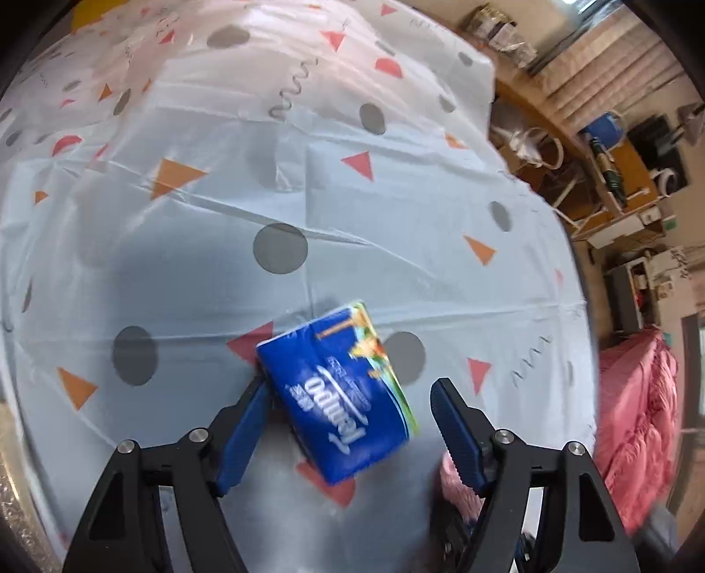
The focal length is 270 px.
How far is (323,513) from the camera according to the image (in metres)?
0.119

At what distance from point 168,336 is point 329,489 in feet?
0.389

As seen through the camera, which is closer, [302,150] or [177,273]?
[177,273]

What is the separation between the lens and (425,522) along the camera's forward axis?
0.134 m

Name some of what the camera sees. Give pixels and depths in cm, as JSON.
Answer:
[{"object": "blue Tempo tissue pack", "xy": [339, 392], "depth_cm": 11.2}]

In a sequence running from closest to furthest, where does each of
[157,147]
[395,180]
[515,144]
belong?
[157,147], [395,180], [515,144]

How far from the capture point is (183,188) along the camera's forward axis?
124 millimetres

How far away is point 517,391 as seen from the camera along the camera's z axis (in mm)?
181

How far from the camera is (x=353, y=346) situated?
4.66 inches

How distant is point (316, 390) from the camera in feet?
0.358

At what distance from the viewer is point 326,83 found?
149mm

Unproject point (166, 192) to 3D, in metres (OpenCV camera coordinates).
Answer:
(-0.105, -0.066, 0.119)

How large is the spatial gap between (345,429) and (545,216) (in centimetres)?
32.0

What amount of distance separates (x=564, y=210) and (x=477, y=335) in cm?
168.9

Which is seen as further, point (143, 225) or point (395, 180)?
point (395, 180)

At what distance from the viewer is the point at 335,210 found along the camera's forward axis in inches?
6.25

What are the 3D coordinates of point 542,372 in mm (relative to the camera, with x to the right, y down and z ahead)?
(174, 59, 195)

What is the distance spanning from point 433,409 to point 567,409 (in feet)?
0.729
